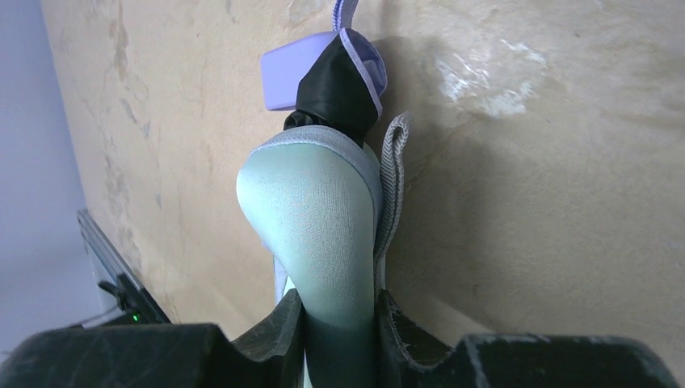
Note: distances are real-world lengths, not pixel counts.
From the point at x=182, y=153 to the point at x=245, y=64 it is 12.5 cm.
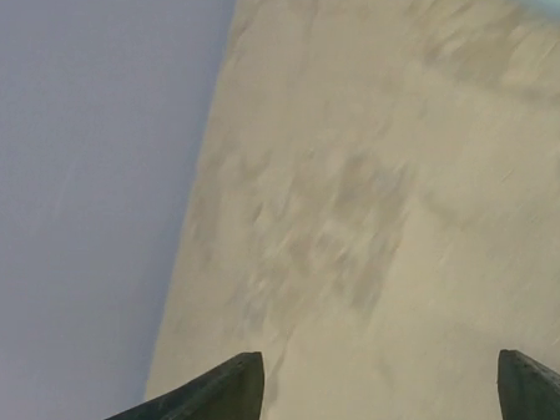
From the point at x=528, y=308 to the point at x=386, y=319 it is 8.8 cm.
